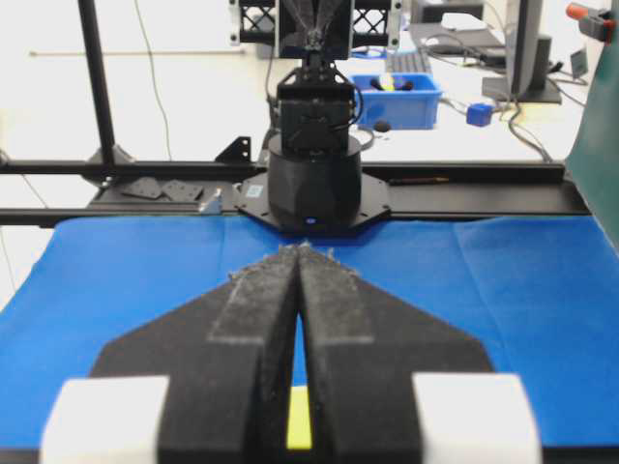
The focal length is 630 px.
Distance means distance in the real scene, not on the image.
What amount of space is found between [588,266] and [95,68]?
67.3 centimetres

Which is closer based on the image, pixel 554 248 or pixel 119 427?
pixel 119 427

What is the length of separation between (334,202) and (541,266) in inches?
9.66

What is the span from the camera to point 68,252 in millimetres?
715

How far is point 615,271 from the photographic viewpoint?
698 millimetres

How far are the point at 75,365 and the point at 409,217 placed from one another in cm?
44.5

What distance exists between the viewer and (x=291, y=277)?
5.05 inches

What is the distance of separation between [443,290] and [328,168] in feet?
0.624

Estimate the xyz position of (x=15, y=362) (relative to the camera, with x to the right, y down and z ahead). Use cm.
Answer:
(-25.4, 10.7, 55.0)

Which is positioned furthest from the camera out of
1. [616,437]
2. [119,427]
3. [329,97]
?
[329,97]

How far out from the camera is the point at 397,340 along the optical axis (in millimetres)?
89

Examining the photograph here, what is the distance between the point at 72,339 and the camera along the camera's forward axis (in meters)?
0.580

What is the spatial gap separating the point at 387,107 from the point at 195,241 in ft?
2.362

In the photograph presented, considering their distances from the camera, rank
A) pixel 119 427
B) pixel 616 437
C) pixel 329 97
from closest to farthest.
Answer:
pixel 119 427 < pixel 616 437 < pixel 329 97

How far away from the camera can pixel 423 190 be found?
0.870 meters

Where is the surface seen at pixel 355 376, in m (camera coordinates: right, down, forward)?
(0.006, 0.017, 0.080)

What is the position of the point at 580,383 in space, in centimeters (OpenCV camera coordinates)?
(24.2, 12.5, 55.1)

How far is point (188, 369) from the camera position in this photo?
8.0cm

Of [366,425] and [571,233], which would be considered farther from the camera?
[571,233]

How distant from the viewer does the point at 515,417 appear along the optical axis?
76 mm

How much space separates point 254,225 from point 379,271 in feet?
0.579

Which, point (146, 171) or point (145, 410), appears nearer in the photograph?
point (145, 410)

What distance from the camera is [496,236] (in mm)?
762
